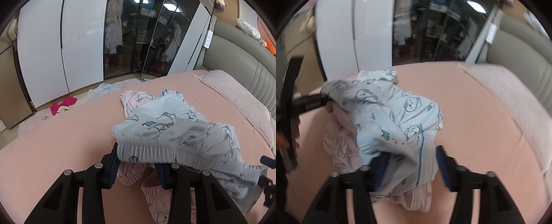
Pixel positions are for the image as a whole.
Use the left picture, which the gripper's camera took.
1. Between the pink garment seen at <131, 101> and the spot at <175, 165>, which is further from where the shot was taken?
The pink garment seen at <131, 101>
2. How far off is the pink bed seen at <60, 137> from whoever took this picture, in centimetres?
16.5 centimetres
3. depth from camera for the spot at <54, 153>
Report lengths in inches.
5.6 inches
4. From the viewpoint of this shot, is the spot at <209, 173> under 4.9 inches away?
Yes
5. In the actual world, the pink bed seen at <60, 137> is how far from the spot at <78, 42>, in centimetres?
87.4 centimetres
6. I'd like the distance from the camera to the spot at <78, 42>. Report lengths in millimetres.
619 millimetres
